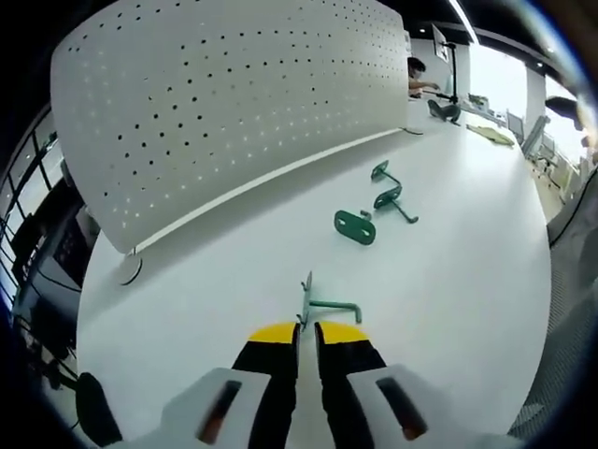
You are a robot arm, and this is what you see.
Not the pixel distance, the real one: how far is the tall white perforated panel at (234, 103) from the white table at (448, 281) in centimetres? No need to be exact. Leave out the unit.
Answer: 31
farther from camera: the green mounting plate at (355, 226) or the green hook assembly at (327, 302)?
Answer: green mounting plate
From the camera's point of view, is the tall white perforated panel at (234, 103) more than 30 centimetres away?
Answer: Nope.
the depth at point (305, 150) in centimetres? No need to be exact. Leave out the unit.
Answer: 31
Measure how far the green hook assembly at (327, 302) and the green mounting plate at (355, 226) are from each other. I need it in centimetres. No need to be exact. Leave out the unit.
Answer: 7
Find the real distance, not the image one, between point (442, 167) and point (305, 150). I need it in centimetres. No need to be exact. Leave out the unit.
Answer: 25
